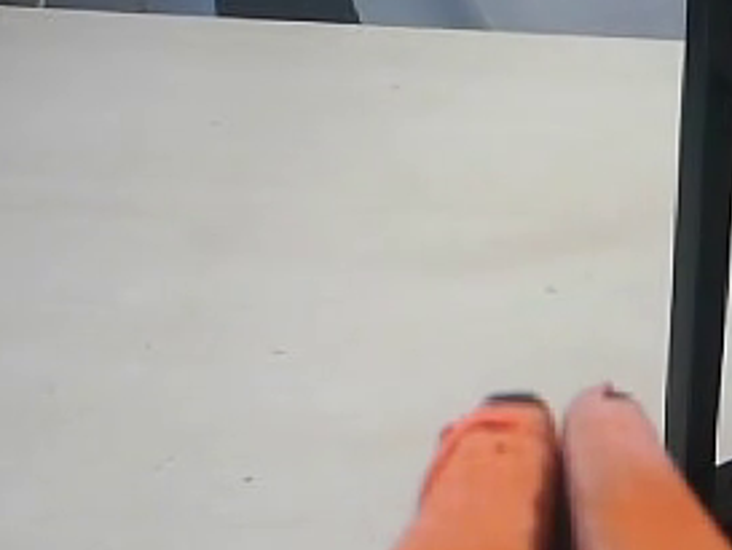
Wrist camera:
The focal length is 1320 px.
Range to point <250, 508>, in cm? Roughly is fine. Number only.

41

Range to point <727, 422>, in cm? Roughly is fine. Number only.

43

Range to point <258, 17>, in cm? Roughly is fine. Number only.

112

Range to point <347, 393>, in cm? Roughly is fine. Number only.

45

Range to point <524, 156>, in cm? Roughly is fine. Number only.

59

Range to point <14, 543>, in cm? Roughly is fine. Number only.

41

